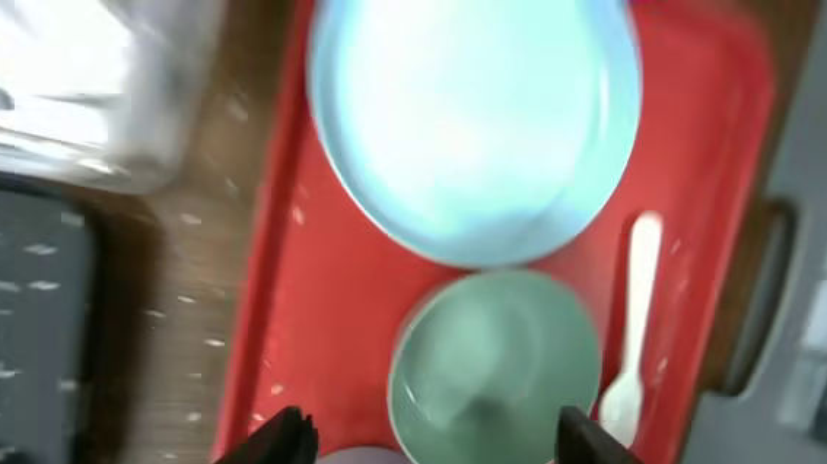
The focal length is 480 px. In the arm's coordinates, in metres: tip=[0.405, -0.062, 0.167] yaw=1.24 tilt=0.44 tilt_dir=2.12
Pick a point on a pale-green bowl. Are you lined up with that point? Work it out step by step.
Pale-green bowl: pixel (493, 381)
Spot straight below the gripper: (344, 289)
Gap right in the image ≈ 0.088 m
Gap up in the image ≈ -0.061 m
Image right, in the arm's axes = (cos(yaw), sin(yaw)) = (cos(1.24), sin(1.24)) = (0.325, 0.946)
Image up, in the arm's axes = (-sin(yaw), cos(yaw)) = (-0.946, 0.325)
Move = gap right × image right + gap up × image up = 0.088 × (0.325, 0.946) + (-0.061) × (-0.946, 0.325) = (0.086, 0.063) m
New position = tip + move = (0.405, -0.062) + (0.086, 0.063) = (0.491, 0.001) m
Length of the move = √(0.086² + 0.063²) = 0.107 m
Lined up (within 0.02 m)? 0.107 ≥ 0.02, so no
